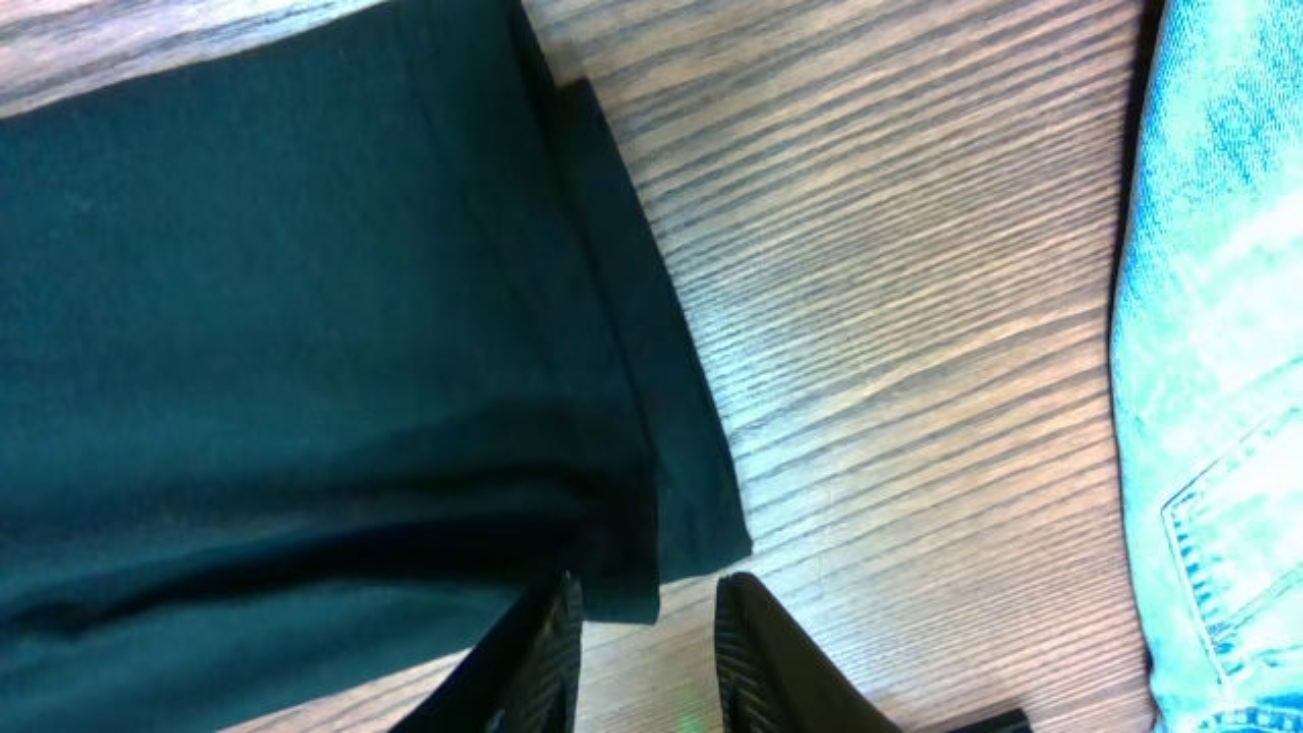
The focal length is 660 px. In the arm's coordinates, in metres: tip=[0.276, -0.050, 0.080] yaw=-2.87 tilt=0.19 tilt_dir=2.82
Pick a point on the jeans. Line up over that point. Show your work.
Jeans: pixel (1222, 408)
Where the gripper would land: (595, 334)
Gap right in the image ~ 0.191 m
Gap up in the image ~ -0.036 m
Image right, in the arm's axes = (cos(yaw), sin(yaw)) = (cos(-2.87), sin(-2.87)) = (-0.963, -0.268)
Image up, in the arm's axes = (-sin(yaw), cos(yaw)) = (0.268, -0.963)
Move = gap right * image right + gap up * image up = 0.191 * (-0.963, -0.268) + (-0.036) * (0.268, -0.963) = (-0.194, -0.017) m
Target = tip + move = (0.276, -0.050) + (-0.194, -0.017) = (0.082, -0.067) m
Length of the move = sqrt((-0.194)**2 + (-0.017)**2) = 0.195 m
Lined up before moving (within 0.02 m)? 0.195 >= 0.02, so no
